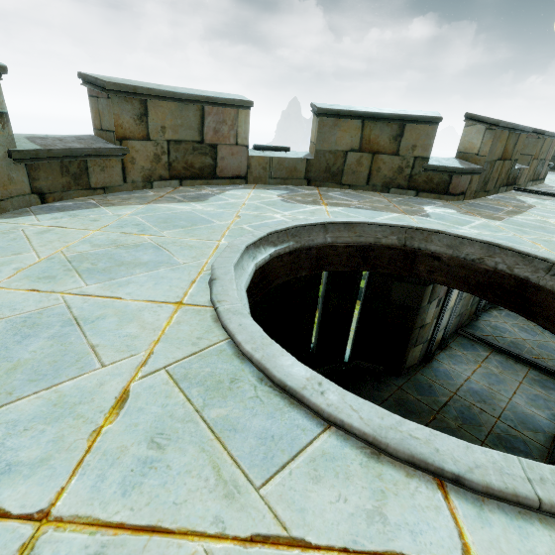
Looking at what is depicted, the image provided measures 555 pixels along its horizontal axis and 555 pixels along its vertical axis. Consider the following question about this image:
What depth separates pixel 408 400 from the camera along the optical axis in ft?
24.4

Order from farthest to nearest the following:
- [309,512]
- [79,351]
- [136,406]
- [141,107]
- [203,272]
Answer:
[141,107], [203,272], [79,351], [136,406], [309,512]

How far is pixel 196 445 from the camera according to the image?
1154 mm

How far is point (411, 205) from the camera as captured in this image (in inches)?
217

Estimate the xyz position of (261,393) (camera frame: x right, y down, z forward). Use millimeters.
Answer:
(-74, 514, 1401)

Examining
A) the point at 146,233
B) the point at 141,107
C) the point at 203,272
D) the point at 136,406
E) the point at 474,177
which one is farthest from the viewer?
the point at 474,177

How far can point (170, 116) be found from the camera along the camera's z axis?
4.95 meters

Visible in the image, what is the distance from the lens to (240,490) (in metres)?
1.03

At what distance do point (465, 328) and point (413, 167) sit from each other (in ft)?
21.2

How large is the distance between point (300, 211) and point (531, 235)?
3.11 metres

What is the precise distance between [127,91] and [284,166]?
2946mm

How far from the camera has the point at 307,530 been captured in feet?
3.08

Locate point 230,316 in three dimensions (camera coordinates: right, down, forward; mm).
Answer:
(-274, 225, 1829)

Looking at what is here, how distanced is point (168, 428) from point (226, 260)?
5.06 ft

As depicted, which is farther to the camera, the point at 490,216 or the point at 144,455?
the point at 490,216

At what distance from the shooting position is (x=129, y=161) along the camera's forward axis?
15.4 feet

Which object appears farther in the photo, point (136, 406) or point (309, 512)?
point (136, 406)

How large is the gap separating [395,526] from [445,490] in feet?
0.79

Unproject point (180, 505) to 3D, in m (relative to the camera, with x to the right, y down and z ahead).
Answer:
(-0.30, 0.70, 0.97)

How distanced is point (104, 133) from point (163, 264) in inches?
128

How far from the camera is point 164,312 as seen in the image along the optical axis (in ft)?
6.29

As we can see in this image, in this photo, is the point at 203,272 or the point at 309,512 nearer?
the point at 309,512

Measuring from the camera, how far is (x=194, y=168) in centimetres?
552
